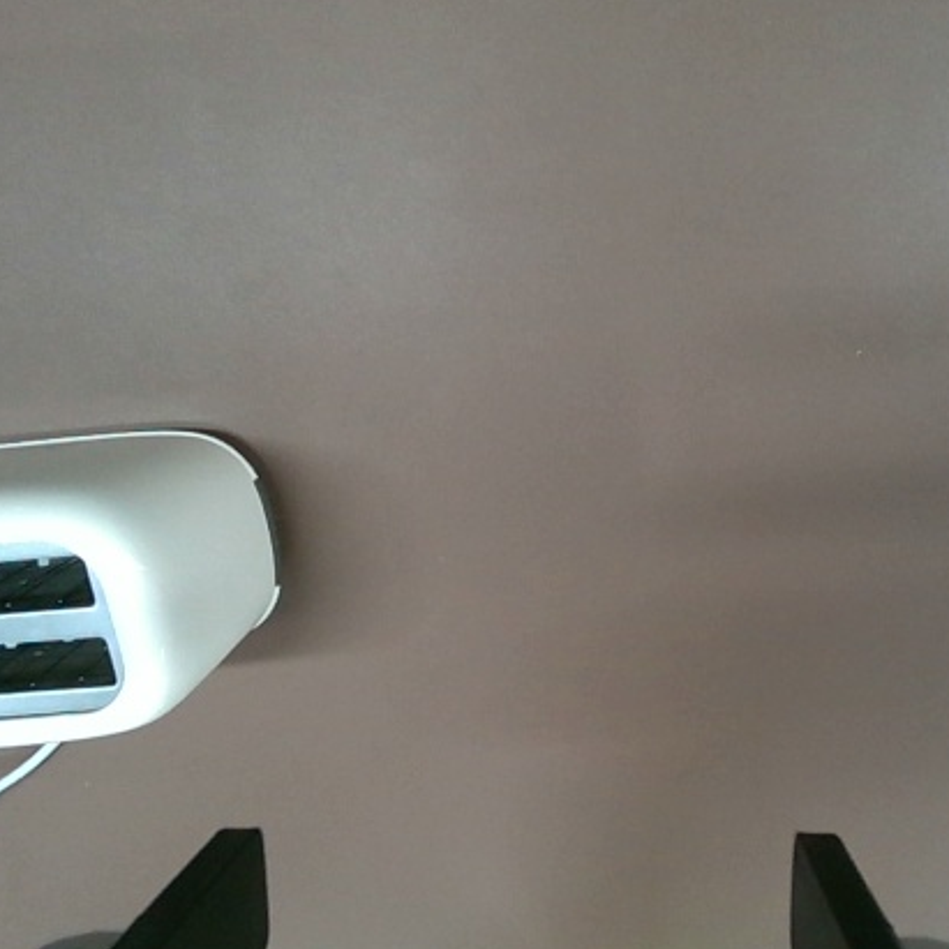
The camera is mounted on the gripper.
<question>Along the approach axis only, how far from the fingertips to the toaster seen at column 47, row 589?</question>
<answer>about 11.4 inches</answer>
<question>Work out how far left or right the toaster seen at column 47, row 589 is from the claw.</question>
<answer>left by 10.4 inches</answer>
